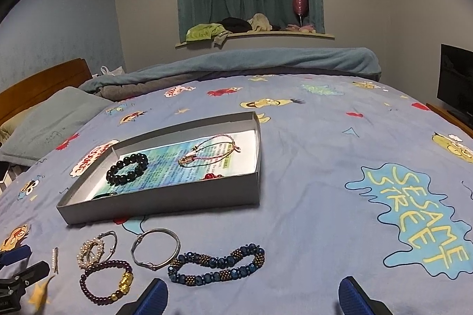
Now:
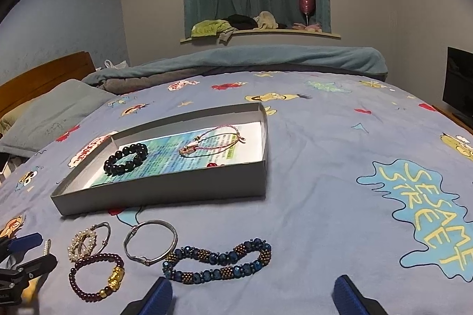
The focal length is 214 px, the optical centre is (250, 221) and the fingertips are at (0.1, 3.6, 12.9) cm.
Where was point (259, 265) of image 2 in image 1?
[254, 267]
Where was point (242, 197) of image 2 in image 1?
[238, 206]
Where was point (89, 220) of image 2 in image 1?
[95, 228]
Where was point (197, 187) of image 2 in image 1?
[196, 197]
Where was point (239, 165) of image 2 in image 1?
[234, 177]
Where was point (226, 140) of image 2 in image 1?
[222, 149]
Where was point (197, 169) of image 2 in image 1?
[196, 179]
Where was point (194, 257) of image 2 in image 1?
[195, 262]
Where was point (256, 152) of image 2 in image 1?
[250, 162]
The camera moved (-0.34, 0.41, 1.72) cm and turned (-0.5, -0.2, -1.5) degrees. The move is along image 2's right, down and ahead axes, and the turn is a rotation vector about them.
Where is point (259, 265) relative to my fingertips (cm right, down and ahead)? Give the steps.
Same point in image 1: (254, 267)
Lens distortion: small
With the camera's turn undone = (254, 267) rotated by (0.5, 0.2, 1.5) degrees = (254, 265)
Shift in x = 254 - 259 = -5 px, too small to triangulate
Depth by eye: about 13.7 cm
Right of the camera = (x - centre x) * depth / focal length = (259 - 250) * 13.7 / 214 = 0.6 cm
Down from the camera = (y - centre y) * depth / focal length = (265 - 221) * 13.7 / 214 = 2.8 cm
From the fingertips = (right, down, depth) - fingertips = (0.6, 2.8, 13.7) - (0.1, 3.6, 12.9) = (0.5, -0.8, 0.8) cm
Would the fingertips close on that exact spot? maybe
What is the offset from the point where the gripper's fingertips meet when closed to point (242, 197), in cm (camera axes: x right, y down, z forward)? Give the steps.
Same point in image 1: (238, 206)
Lens distortion: small
With the camera's turn undone = (238, 206) rotated by (0.5, 0.2, 1.5) degrees = (239, 204)
Shift in y = 204 - 197 = 7 px, too small to triangulate
Depth by eye: about 19.1 cm
Right of the camera = (x - centre x) * depth / focal length = (242 - 250) * 19.1 / 214 = -0.7 cm
Down from the camera = (y - centre y) * depth / focal length = (197 - 221) * 19.1 / 214 = -2.1 cm
From the fingertips = (right, down, depth) - fingertips = (-0.7, -2.1, 19.1) - (0.1, 3.6, 12.9) = (-0.8, -5.7, 6.2) cm
Would the fingertips close on that exact spot? no
